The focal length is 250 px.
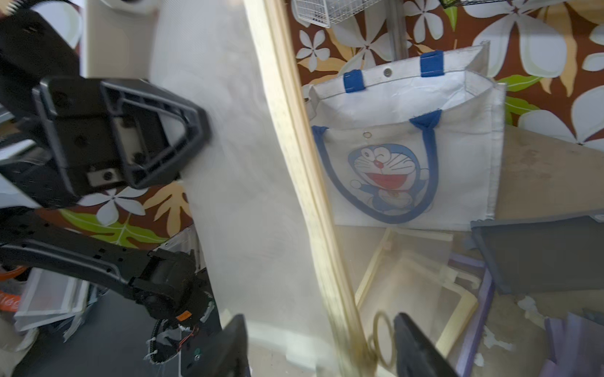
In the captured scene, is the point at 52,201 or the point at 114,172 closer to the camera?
the point at 114,172

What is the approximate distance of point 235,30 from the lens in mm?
115

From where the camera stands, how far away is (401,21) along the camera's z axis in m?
0.689

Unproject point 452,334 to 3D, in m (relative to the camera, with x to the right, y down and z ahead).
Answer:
(0.200, 0.180, 0.310)

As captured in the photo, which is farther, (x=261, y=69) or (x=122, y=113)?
(x=122, y=113)

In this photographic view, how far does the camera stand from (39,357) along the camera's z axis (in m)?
0.585

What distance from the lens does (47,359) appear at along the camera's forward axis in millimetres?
571

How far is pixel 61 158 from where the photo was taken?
158mm

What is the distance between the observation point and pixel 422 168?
0.352 m

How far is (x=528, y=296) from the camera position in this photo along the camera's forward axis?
0.305 metres

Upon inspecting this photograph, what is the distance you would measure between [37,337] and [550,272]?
1011 millimetres

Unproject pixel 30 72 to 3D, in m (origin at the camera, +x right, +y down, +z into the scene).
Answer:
(-0.198, -0.079, 0.195)

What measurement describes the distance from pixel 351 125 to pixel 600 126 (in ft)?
1.473

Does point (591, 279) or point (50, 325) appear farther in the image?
point (50, 325)

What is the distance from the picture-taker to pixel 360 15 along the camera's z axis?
668 mm

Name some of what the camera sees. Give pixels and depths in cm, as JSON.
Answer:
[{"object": "bag", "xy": [406, 167], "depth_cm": 36.2}, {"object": "pouch", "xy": [243, 197], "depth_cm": 14.4}]

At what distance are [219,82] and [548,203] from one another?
20.58 inches

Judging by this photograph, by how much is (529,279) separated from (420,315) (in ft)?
0.508
